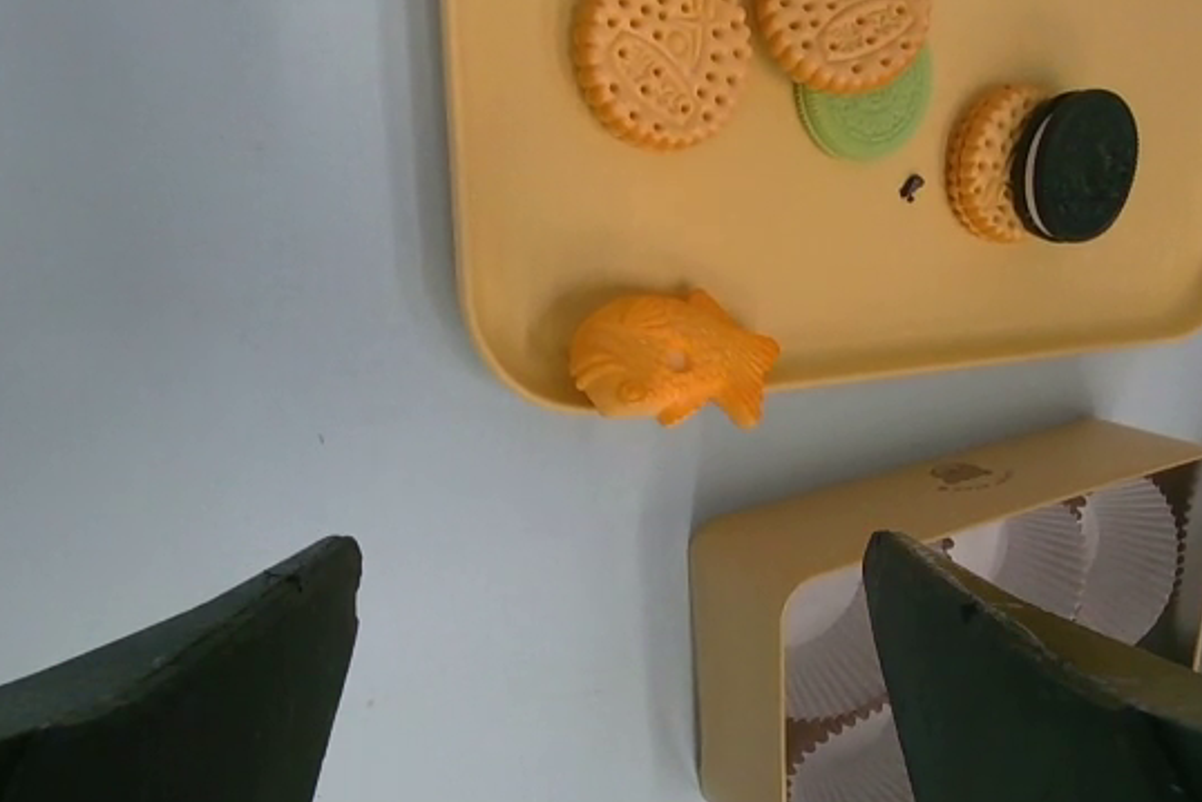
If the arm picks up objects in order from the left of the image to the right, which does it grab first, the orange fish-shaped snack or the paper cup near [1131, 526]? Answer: the orange fish-shaped snack
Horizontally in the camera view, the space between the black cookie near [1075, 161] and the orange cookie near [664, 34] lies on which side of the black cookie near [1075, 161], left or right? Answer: left
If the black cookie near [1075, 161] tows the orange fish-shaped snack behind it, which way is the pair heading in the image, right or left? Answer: right
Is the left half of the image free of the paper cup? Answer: yes
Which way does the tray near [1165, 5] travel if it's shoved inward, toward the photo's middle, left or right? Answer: left
